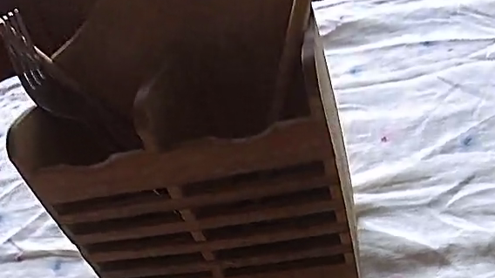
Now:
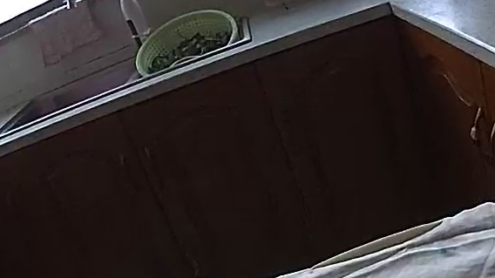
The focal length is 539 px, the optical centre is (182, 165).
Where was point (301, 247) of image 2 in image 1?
hidden
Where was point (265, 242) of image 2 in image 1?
hidden
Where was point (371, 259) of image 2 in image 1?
out of view
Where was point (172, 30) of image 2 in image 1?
out of view
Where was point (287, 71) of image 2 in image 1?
out of view
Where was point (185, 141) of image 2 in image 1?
out of view
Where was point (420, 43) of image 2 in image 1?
out of view
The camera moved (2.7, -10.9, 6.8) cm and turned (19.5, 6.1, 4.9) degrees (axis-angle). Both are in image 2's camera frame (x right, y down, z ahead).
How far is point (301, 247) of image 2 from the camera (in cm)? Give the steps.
Match in image 1: hidden, so can't triangulate
Depth ≈ 138.2 cm
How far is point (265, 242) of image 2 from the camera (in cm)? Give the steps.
Match in image 1: hidden, so can't triangulate
Depth ≈ 138.8 cm
